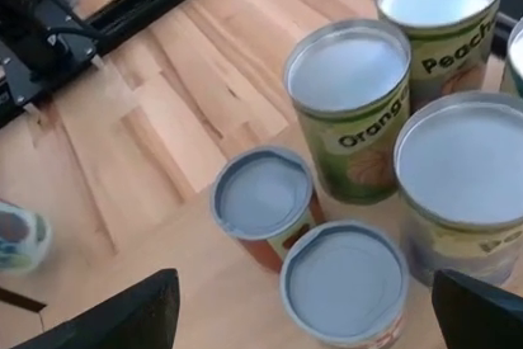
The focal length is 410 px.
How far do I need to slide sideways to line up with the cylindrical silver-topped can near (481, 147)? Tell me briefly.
Estimate: 8.1 cm right.

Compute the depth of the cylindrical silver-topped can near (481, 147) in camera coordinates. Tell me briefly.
18.0 cm, roughly.

